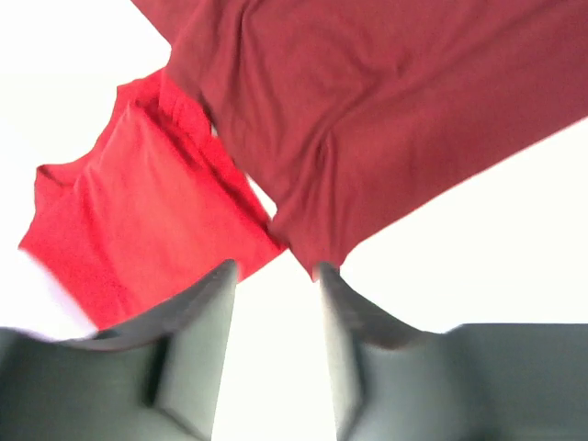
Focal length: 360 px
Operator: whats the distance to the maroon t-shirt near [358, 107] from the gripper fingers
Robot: 22.2 cm
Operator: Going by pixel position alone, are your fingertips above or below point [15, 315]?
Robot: above
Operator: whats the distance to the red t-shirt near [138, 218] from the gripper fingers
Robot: 28.0 cm
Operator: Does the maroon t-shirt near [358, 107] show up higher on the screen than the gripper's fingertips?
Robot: yes
